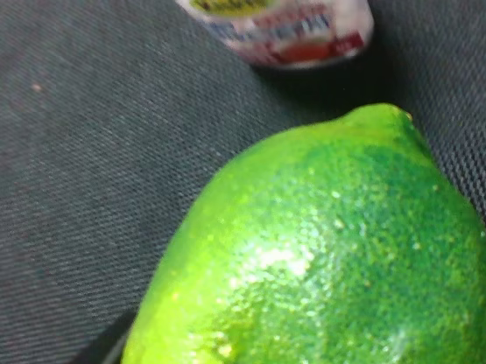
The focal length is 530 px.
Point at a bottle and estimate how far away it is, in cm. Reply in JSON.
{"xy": [281, 34], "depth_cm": 12.6}
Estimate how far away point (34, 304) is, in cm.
17.5
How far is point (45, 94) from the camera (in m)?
0.178
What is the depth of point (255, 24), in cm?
12.0
